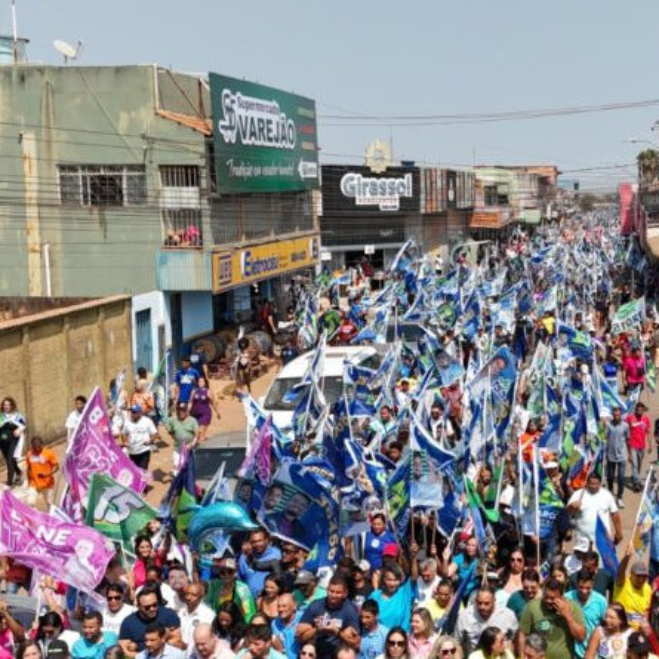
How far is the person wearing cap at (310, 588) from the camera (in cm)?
831.2
